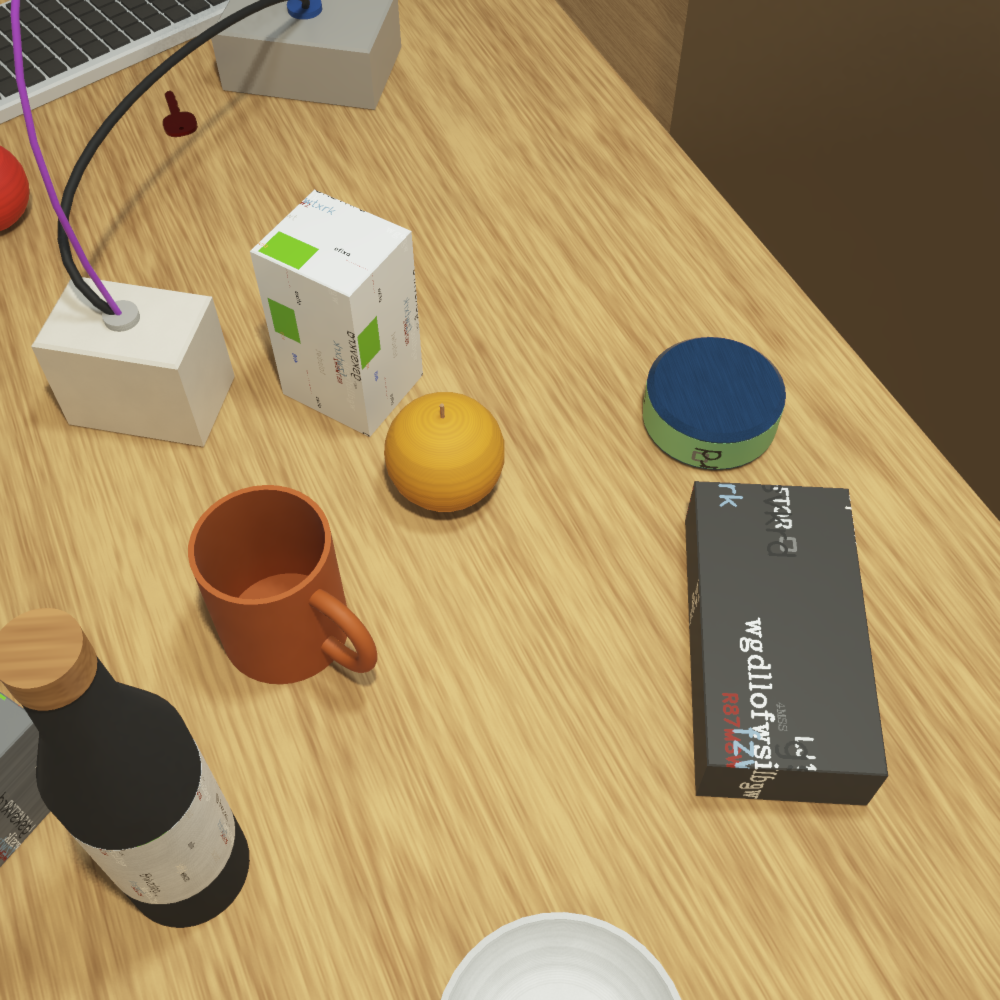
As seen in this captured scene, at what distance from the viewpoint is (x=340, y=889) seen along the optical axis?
0.569 meters

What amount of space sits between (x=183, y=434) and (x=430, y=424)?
0.169 meters

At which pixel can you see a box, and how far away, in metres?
(341, 310), 0.641 metres

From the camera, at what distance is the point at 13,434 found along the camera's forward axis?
2.396 feet

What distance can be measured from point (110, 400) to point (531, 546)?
10.61 inches

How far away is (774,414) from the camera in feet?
2.286

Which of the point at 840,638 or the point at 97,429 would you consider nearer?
the point at 840,638

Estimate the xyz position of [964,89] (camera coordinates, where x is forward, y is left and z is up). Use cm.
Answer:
(106.1, -42.5, 37.5)

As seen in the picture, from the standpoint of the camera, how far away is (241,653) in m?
0.610

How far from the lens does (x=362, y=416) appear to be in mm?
714

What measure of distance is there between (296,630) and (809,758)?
0.262m

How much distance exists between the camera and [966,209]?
3.652 feet

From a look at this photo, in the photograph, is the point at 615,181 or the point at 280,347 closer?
the point at 280,347

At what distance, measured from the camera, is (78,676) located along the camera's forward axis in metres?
0.388

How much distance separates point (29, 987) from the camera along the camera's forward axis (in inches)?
21.36

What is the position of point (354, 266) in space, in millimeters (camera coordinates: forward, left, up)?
(640, 80, 129)

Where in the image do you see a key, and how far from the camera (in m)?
(178,119), 0.905 m

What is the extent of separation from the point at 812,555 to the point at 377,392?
0.275 meters

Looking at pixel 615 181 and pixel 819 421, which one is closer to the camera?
pixel 819 421
